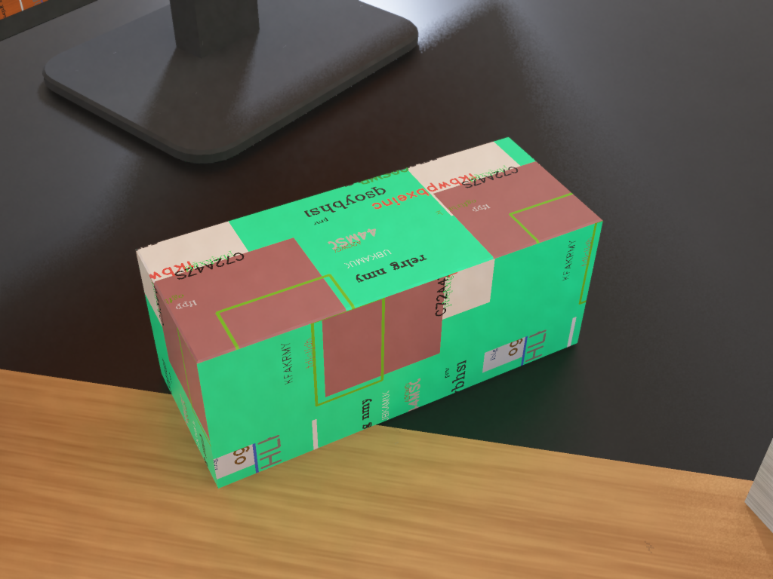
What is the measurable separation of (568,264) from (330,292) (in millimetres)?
111

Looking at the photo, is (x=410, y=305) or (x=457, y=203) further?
(x=457, y=203)

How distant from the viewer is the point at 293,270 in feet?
1.258

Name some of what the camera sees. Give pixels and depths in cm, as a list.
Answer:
- box [365, 302]: 37.1 cm

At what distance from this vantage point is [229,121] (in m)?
0.587

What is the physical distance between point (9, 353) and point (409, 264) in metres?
0.202

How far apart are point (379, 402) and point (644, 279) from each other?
0.170 metres

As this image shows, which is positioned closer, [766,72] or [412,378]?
[412,378]

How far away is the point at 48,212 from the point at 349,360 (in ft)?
0.778

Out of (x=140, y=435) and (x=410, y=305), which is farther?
(x=140, y=435)

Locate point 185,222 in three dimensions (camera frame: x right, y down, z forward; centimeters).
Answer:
(-11.1, -3.7, 52.8)

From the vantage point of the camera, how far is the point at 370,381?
0.402 m

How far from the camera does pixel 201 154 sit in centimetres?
56.3

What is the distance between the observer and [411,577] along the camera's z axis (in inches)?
14.47

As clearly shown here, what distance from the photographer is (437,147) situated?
58.6 centimetres

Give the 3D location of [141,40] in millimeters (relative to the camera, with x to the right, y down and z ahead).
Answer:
(-169, -172, 661)

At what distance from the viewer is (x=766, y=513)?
384 mm

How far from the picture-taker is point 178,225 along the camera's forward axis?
20.71 inches
